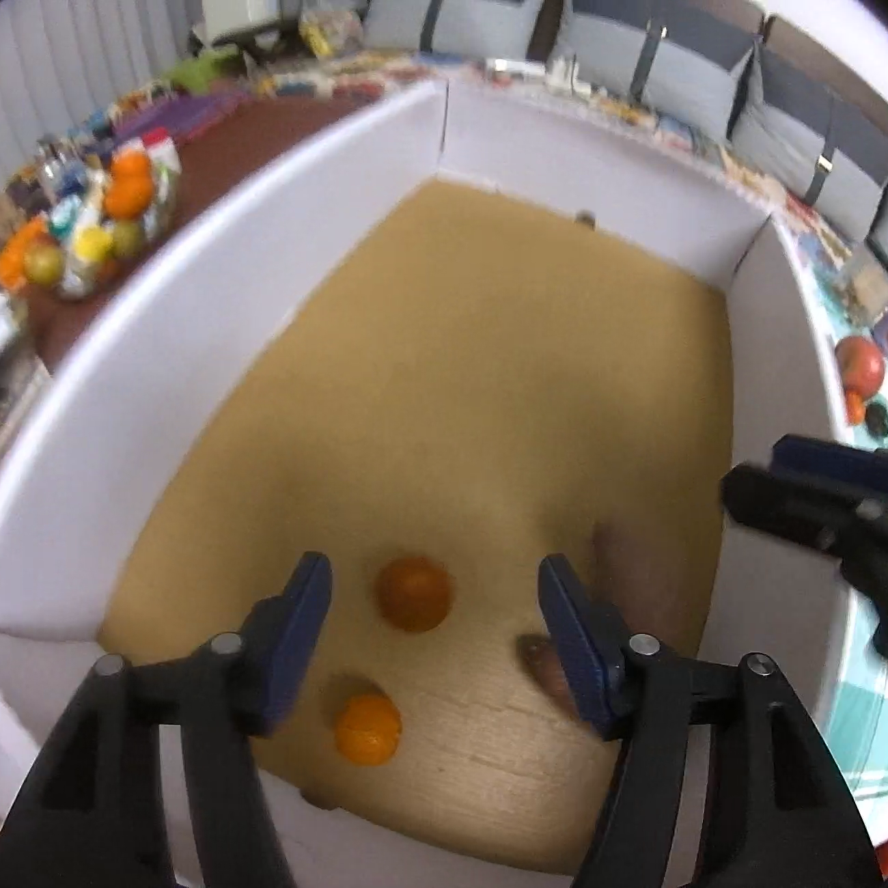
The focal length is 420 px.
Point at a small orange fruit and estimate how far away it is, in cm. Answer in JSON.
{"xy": [414, 593], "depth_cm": 16.5}
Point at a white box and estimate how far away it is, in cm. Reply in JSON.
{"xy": [178, 383], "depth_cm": 17.4}
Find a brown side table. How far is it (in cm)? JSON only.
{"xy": [232, 157], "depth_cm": 49.9}
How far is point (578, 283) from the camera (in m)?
0.277
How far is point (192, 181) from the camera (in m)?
0.469
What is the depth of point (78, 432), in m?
0.122
